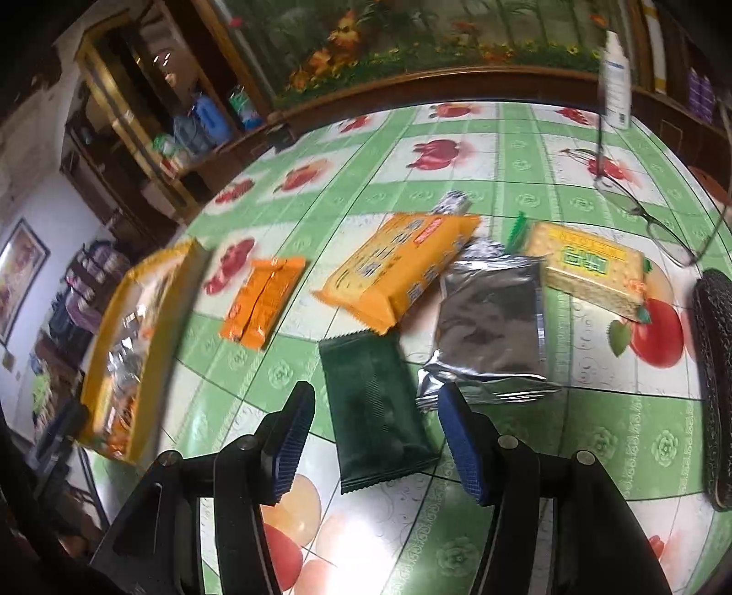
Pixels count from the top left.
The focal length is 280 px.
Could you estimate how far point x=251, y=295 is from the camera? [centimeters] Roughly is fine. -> 23 cm.
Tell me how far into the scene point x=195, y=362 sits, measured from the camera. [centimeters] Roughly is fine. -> 23 cm.
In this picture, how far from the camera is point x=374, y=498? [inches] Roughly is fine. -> 5 in.
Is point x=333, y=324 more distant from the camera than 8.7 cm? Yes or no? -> Yes.
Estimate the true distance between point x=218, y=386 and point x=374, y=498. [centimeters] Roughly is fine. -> 15 cm.
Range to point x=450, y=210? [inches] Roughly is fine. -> 8 in.
